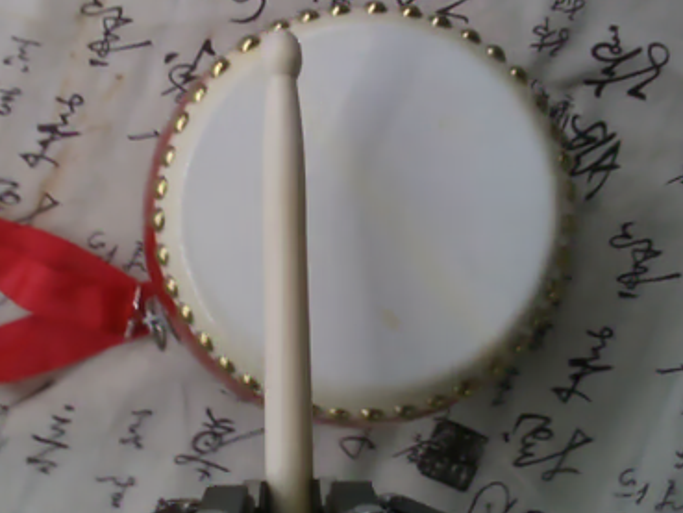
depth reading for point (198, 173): 31 cm
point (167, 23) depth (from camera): 43 cm
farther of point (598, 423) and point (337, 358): point (598, 423)
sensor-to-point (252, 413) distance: 42 cm
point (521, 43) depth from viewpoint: 43 cm
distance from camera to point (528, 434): 44 cm
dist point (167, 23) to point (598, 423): 30 cm
